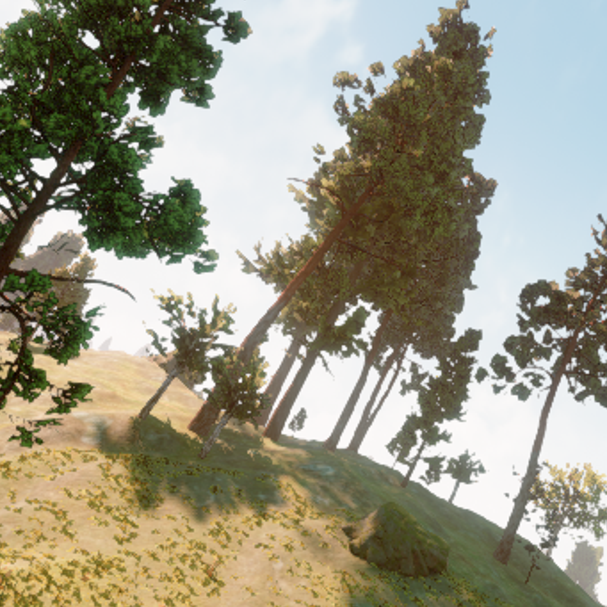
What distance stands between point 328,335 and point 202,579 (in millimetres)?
26895

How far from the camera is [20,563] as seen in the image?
24885 millimetres

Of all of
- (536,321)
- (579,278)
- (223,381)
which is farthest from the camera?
(579,278)

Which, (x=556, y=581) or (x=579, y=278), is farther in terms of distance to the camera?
(x=579, y=278)

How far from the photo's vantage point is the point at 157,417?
150 feet

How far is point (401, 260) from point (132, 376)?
97.6ft

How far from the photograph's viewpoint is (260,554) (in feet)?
97.8

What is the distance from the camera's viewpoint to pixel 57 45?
16.3 m

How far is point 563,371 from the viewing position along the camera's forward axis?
48220 millimetres

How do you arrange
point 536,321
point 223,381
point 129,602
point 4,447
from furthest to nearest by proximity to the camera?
point 536,321, point 223,381, point 4,447, point 129,602

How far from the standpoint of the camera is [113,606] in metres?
23.9

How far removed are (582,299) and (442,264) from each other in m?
15.0

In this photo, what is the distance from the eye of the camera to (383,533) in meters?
32.8

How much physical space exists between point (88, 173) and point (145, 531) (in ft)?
65.2

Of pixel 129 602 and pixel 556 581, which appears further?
pixel 556 581

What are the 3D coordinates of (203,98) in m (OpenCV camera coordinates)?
(-3.18, -6.99, 20.05)

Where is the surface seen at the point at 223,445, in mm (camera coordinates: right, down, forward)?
(-5534, 10702, 45395)

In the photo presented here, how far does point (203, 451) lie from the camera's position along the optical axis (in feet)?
135

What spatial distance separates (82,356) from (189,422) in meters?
23.8

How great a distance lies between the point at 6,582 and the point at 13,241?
13374mm

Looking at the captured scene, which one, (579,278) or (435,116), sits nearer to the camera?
(435,116)

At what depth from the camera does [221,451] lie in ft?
145

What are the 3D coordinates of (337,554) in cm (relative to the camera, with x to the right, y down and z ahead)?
(218, 1387, 3228)
